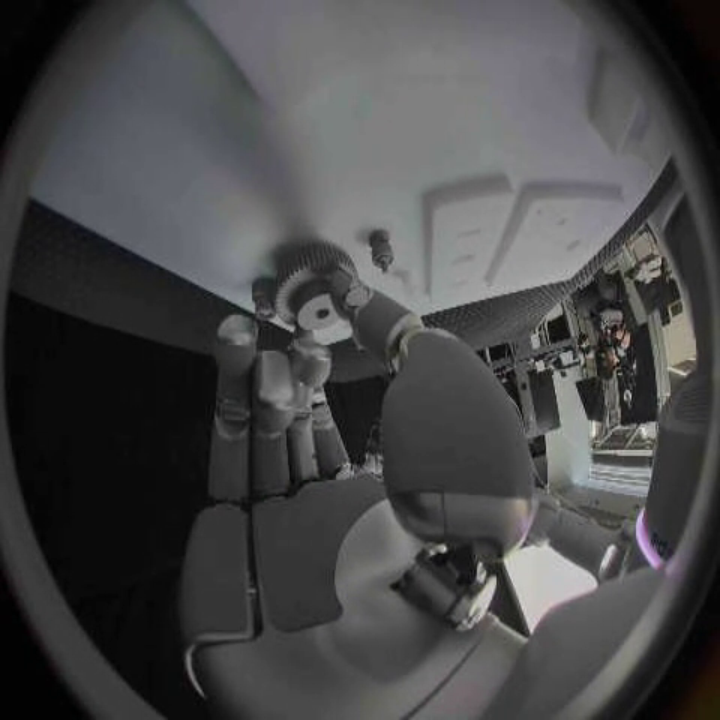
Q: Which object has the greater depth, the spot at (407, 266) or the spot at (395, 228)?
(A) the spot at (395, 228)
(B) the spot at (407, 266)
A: (B)
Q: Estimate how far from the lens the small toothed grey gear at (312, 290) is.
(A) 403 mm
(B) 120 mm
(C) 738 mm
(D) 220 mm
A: (B)
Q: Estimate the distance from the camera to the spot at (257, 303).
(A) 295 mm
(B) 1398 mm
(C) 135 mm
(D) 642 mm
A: (C)
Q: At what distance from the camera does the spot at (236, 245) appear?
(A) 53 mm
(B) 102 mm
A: (B)
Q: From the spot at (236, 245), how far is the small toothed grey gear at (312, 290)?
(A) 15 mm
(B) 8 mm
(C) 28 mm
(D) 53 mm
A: (D)
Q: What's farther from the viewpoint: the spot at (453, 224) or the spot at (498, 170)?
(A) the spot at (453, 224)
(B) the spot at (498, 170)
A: (A)
